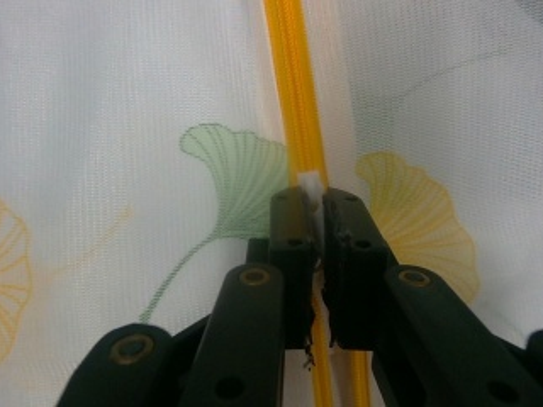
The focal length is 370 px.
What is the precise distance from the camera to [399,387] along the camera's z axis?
6.6 centimetres

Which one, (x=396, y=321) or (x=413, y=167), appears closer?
(x=396, y=321)

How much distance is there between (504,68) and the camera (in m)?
0.12

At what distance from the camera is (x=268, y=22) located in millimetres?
115

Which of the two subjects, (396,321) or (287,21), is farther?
(287,21)

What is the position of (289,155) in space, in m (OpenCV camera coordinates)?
(0.005, -0.013, 0.098)

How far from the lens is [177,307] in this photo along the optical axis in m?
0.11

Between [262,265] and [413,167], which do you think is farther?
[413,167]

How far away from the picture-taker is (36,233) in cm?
10.9

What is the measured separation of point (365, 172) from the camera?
0.392 feet

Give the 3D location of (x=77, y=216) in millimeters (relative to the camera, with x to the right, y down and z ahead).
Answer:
(-58, 4, 110)

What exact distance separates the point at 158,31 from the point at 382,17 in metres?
0.07

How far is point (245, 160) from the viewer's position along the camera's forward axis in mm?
116

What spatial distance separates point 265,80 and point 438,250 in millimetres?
78

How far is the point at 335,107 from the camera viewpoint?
0.382 feet

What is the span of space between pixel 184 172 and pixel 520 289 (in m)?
0.11

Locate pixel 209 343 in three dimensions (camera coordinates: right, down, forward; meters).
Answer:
(-0.009, 0.021, 0.056)

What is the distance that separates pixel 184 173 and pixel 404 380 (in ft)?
0.27

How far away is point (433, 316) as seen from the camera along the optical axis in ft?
0.20

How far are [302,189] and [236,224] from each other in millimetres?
28
